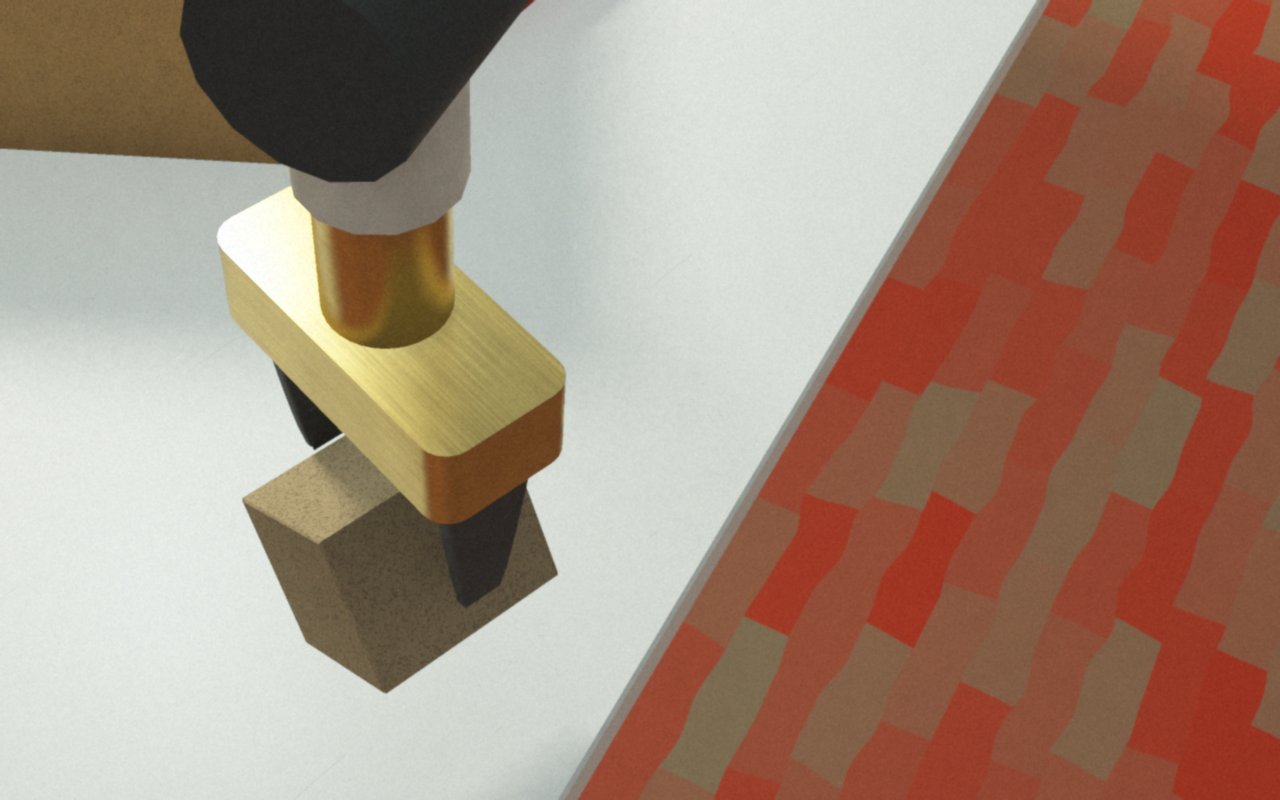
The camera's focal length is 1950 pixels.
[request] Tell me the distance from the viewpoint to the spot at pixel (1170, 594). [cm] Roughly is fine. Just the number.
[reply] 199
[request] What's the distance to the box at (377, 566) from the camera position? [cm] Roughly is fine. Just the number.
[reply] 73
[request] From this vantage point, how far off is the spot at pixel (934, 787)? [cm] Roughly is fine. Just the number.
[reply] 183
